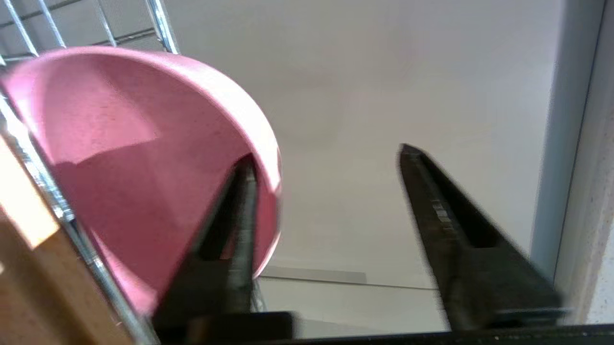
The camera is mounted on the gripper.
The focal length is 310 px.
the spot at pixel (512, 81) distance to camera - 19 centimeters
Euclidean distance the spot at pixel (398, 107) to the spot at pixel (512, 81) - 7 centimeters
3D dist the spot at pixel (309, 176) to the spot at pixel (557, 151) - 18 centimeters
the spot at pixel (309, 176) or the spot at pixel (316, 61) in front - the spot at pixel (316, 61)
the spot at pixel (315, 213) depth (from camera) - 28 centimeters
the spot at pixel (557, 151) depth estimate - 20 centimeters
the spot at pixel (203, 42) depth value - 24 centimeters
